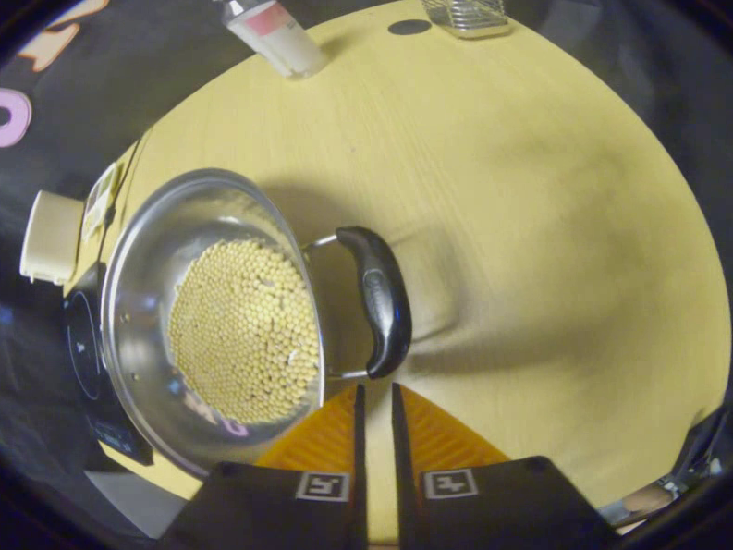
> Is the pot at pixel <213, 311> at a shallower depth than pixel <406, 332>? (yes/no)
no
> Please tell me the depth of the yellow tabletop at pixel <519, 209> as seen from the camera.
about 18.6 cm
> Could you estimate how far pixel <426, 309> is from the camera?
about 19.7 cm
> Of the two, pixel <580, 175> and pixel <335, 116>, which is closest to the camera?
pixel <580, 175>
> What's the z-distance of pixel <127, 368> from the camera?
about 23.2 cm
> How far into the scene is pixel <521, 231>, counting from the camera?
about 18.3 cm
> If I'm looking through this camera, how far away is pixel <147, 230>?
about 22.8 cm
